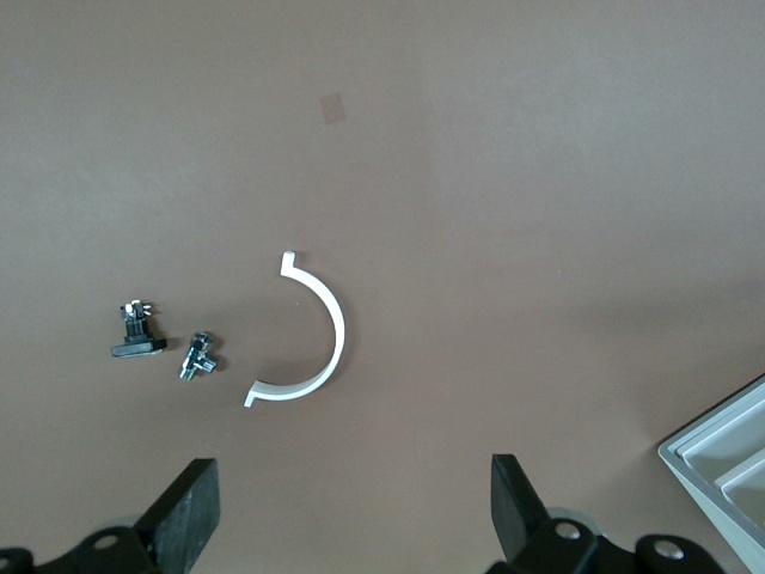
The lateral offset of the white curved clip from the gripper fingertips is 13.7 centimetres to the left.
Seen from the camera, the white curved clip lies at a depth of 56.0 centimetres.
